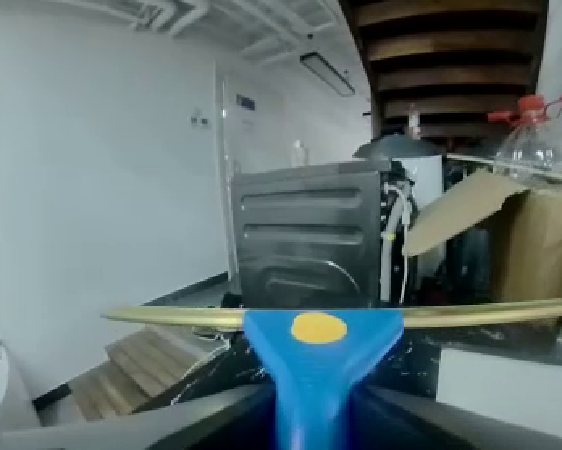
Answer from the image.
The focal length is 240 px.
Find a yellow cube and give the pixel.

I don't see a yellow cube.

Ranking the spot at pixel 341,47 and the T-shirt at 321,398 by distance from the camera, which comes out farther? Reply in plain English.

This photo doesn't show any T-shirt.

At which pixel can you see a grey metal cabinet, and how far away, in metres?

304,234, 0.7 meters

